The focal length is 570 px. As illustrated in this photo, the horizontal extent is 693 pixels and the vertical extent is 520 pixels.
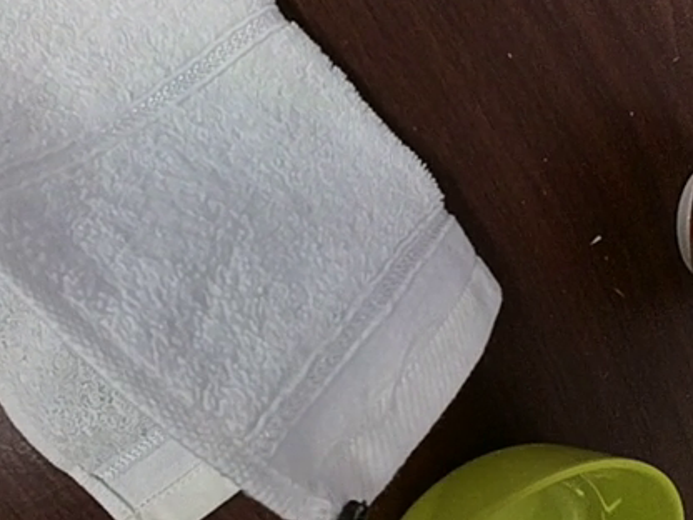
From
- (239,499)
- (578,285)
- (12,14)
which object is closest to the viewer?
(12,14)

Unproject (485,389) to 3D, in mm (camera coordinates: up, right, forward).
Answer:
(-44, 47, 185)

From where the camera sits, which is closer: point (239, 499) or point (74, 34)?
point (74, 34)

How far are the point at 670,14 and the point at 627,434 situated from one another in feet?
0.563

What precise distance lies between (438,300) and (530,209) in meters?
0.044

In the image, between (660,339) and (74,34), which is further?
(660,339)

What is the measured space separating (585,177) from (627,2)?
7.3 cm

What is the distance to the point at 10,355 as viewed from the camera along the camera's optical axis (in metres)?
0.143

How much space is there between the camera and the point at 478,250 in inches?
7.00

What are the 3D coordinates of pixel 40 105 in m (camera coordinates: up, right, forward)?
(0.044, -0.088, 0.142)

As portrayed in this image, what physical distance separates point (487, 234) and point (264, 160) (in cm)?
7.4

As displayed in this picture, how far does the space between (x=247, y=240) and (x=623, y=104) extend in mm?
143

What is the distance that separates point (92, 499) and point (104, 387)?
0.131 ft

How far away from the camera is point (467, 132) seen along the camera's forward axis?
0.561 feet

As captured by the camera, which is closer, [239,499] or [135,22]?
[135,22]

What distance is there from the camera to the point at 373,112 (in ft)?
0.533

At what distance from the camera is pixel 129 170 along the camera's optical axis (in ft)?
0.492

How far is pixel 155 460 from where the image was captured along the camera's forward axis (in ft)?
0.523

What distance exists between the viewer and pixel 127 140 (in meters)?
0.149

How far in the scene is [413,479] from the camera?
0.601ft

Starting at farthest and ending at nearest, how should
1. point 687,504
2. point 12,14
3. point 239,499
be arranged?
point 687,504 → point 239,499 → point 12,14

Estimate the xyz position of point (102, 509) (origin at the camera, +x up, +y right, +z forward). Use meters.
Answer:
(-0.080, -0.077, 0.157)

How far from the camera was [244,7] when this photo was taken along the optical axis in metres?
0.153
